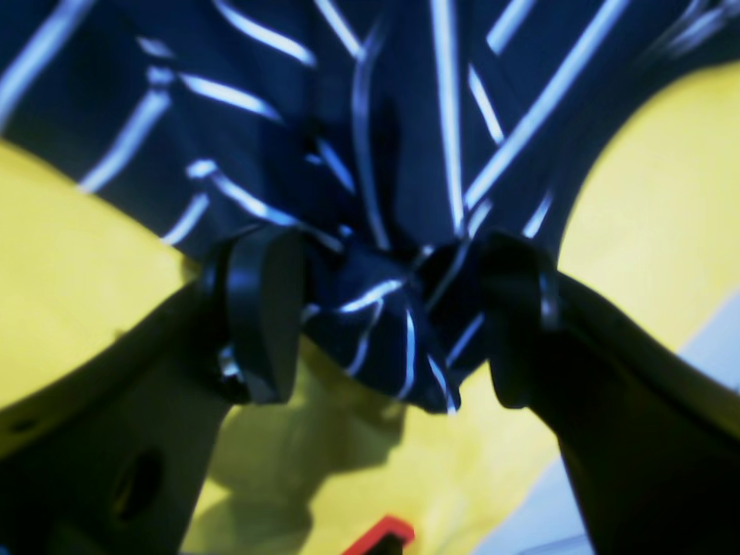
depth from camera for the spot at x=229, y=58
5 inches.
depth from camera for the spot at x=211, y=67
5 inches.
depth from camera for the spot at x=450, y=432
9 inches.
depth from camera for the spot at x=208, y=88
5 inches.
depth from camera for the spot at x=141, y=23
4 inches.
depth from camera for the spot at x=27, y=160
5 inches.
